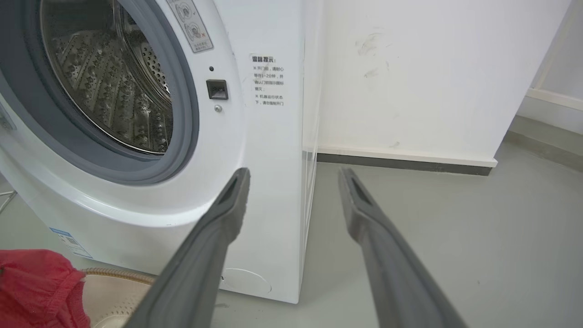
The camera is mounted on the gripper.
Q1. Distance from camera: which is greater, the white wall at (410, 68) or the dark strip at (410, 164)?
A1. The dark strip

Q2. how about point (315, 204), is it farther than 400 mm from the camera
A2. Yes

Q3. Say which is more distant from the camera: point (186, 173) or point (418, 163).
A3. Point (418, 163)

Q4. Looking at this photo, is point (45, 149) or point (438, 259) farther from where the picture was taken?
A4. Point (438, 259)

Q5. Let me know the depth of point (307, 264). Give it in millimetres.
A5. 601 mm

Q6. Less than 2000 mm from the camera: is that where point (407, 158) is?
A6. Yes

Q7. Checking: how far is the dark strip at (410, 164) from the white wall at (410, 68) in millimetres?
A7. 387 mm

